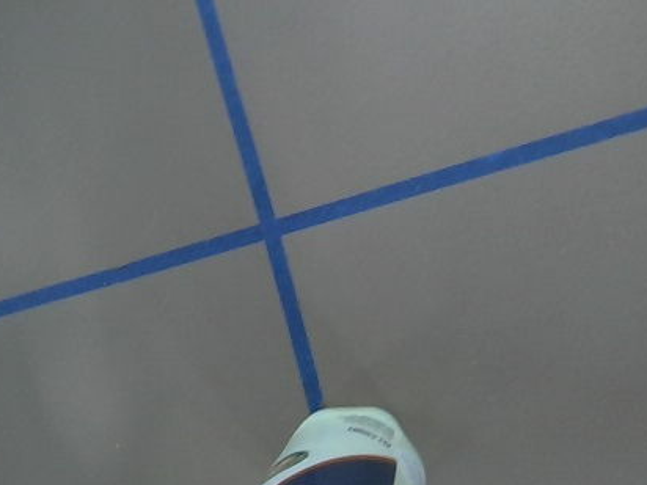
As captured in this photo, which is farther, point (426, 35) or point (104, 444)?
point (104, 444)

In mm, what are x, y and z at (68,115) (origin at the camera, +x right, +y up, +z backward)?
(-153, 77, -427)

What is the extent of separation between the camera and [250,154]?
41.0 centimetres

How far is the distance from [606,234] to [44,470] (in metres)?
0.353

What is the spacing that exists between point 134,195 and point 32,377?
0.133 metres

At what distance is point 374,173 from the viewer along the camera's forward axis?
0.400m

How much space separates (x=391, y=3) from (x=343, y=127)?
6.9 cm

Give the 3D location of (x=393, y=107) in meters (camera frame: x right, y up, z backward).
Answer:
(0.037, 0.072, -0.398)

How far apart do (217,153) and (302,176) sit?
0.051 m

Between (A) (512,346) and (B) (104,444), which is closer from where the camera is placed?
(A) (512,346)

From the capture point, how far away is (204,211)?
1.363 ft

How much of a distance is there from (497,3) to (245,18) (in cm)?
13.4

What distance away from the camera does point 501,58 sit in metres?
0.389

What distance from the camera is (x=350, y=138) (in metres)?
0.402

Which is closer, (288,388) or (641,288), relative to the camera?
(641,288)

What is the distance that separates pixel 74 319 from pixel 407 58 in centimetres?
24.6

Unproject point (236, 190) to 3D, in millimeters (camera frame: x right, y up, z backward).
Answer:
(-50, 30, -412)

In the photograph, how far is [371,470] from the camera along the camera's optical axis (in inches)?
11.41

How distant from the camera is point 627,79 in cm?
38.0

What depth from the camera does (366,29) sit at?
0.399 m

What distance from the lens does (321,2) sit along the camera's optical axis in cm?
40.3
